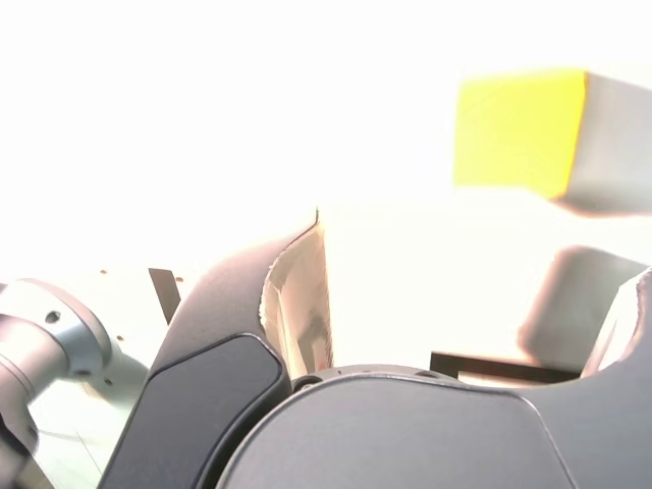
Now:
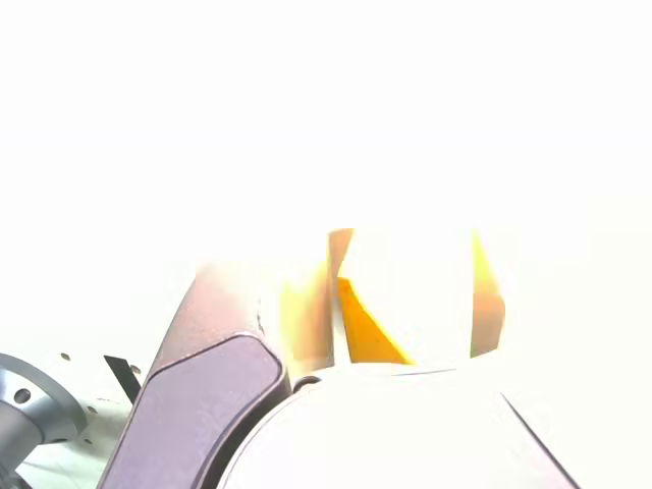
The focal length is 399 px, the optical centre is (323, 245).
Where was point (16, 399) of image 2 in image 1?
[47, 320]
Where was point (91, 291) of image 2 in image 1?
[150, 188]
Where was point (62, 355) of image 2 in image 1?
[102, 271]
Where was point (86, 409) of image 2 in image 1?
[114, 339]
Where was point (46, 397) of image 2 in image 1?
[77, 322]
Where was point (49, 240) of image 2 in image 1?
[116, 130]
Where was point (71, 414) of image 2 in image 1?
[100, 342]
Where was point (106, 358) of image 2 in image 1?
[150, 270]
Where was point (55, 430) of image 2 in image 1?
[81, 359]
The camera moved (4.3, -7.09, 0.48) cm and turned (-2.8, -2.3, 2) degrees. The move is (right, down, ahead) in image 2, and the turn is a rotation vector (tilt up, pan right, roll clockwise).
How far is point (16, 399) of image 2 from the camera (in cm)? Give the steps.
Same point in image 1: (47, 320)
Lens distortion: small
With the camera's turn undone = (47, 320) rotated by (2.8, 2.3, -2) degrees = (75, 307)
Shift in y = 307 - 399 = -92 px
Pixels from centre = 307 - 245 = 62 px
Depth = (focal length · move down - pixels from centre · move ahead) / shift = (399 · (-7.09) - 62 · 0.48) / (-92) = (-2828.91 - 29.76) / (-92) = -2858.67 / (-92) = 31.1 cm
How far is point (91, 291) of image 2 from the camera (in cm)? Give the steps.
Same point in image 1: (150, 188)
Lens distortion: small
With the camera's turn undone = (150, 188) rotated by (2.8, 2.3, -2) degrees = (165, 175)
Shift in y = 175 - 291 = -116 px
Pixels from centre = 175 - 245 = -70 px
Depth = (focal length · move down - pixels from centre · move ahead) / shift = (399 · (-7.09) - (-70) · 0.48) / (-116) = (-2828.91 - (-33.6)) / (-116) = -2795.31 / (-116) = 24.1 cm
